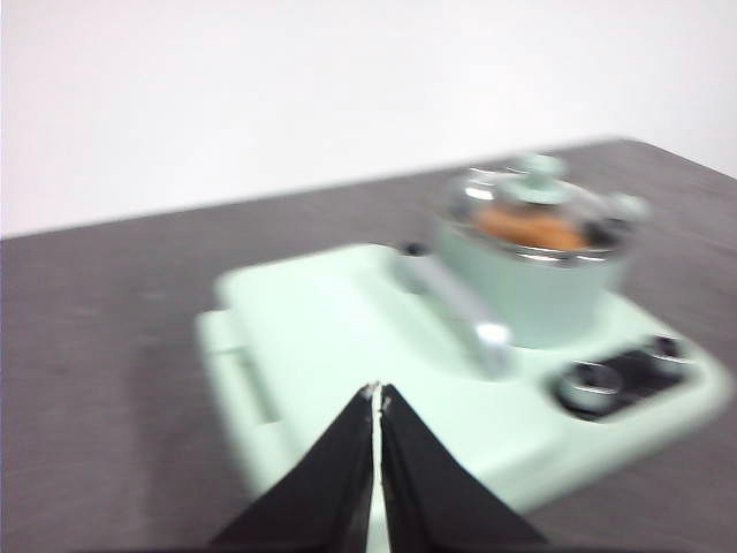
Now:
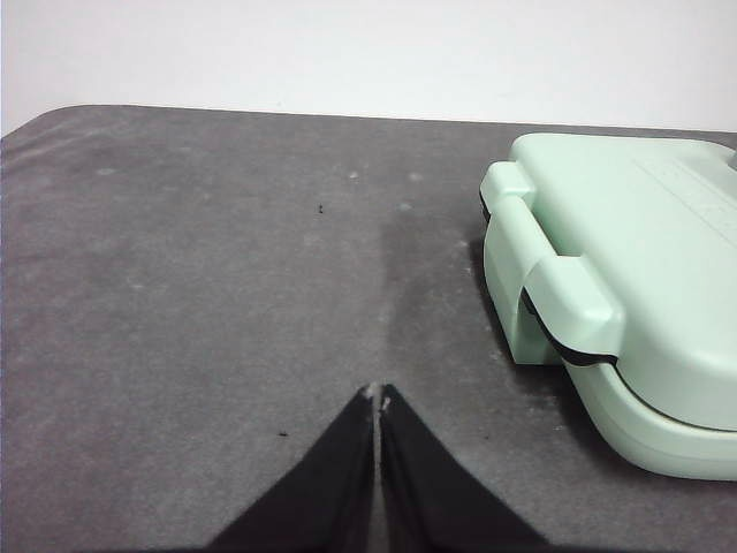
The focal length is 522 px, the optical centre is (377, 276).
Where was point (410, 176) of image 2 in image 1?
[145, 297]
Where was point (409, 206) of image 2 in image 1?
[150, 338]
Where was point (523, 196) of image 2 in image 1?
[236, 350]
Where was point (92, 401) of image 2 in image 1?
out of view
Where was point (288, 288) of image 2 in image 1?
[38, 489]
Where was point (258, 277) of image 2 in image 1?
[4, 486]
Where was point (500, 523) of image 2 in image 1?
on the gripper
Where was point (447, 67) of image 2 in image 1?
[161, 161]
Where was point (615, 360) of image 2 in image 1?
hidden
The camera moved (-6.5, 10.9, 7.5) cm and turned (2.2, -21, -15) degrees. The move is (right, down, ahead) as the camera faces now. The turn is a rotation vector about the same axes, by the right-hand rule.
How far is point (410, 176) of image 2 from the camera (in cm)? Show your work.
Same point in image 1: (145, 297)
Lens distortion: small
Corrected for the turn = (145, 297) rotated by (-2.2, 21, 15) degrees = (348, 283)
Parallax in y = 283 - 176 = 107 px
Pixels from centre = 283 - 276 = 7 px
Depth = (focal length · move down - pixels from centre · move ahead) / parallax = (522 · 10.9 - 7 · 7.5) / 107 = (5689.8 - 52.5) / 107 = 5637.3 / 107 = 52.7 cm
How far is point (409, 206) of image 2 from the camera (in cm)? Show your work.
Same point in image 1: (150, 338)
Lens distortion: small
Corrected for the turn = (150, 338) rotated by (-2.2, 21, 15) degrees = (342, 320)
Parallax in y = 320 - 206 = 114 px
Pixels from centre = 320 - 276 = 44 px
Depth = (focal length · move down - pixels from centre · move ahead) / parallax = (522 · 10.9 - 44 · 7.5) / 114 = (5689.8 - 330) / 114 = 5359.8 / 114 = 47.0 cm
